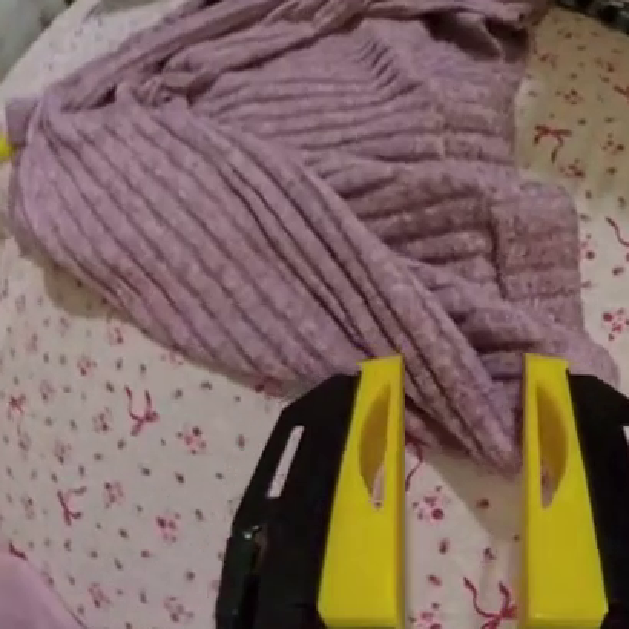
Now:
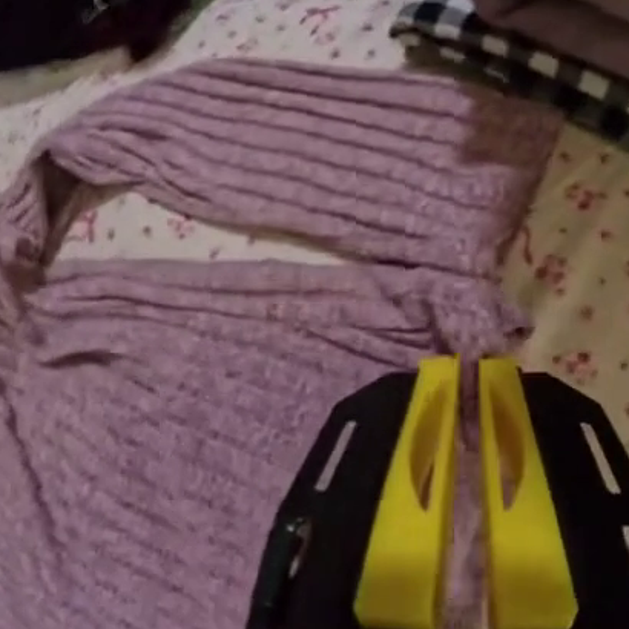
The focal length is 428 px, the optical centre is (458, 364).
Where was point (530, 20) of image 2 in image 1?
out of view
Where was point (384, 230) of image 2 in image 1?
moved
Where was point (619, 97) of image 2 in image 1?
out of view
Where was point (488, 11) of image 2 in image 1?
out of view
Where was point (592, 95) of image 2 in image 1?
out of view
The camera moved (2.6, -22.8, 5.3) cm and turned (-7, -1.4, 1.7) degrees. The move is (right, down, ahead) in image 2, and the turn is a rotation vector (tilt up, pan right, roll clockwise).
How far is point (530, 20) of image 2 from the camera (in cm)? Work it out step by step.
In image 1: out of view, so can't triangulate
Estimated depth ≈ 16.0 cm
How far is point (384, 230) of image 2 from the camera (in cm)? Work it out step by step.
In image 1: it moved, so can't triangulate
Estimated depth ≈ 19.6 cm
